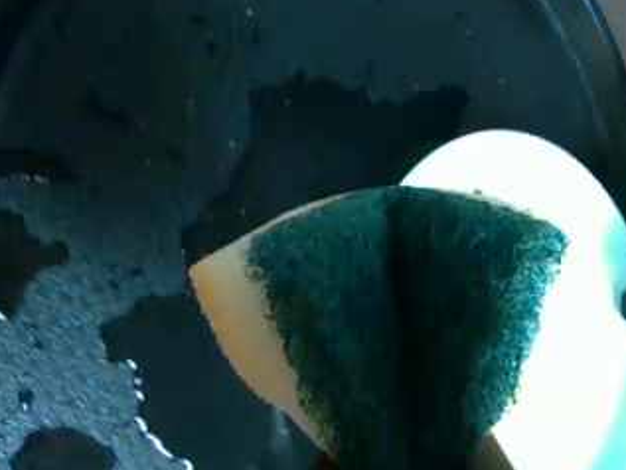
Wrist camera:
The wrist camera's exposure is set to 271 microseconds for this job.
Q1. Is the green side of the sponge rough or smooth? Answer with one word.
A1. Rough

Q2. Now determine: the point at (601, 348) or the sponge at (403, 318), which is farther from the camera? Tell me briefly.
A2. the point at (601, 348)

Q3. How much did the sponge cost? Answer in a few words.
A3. Can't tell from the photo.

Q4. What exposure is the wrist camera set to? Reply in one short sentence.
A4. The exposure is set to 271 microseconds.

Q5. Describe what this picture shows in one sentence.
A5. A bent sponge with a dark green scouring side is held over a wet, dark surface with patches of suds, next to a bright white rounded object.

